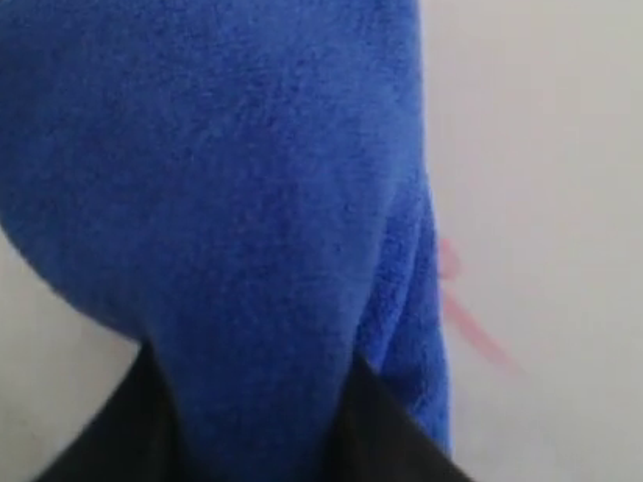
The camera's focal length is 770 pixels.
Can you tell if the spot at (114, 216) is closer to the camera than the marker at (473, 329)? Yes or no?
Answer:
Yes
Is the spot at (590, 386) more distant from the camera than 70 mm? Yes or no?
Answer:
Yes
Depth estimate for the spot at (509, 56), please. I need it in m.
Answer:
0.150 m
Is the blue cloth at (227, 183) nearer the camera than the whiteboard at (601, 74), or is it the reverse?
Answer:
The blue cloth
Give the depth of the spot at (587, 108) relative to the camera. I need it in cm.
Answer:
14.7 cm
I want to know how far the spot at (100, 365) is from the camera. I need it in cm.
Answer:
14.6 cm
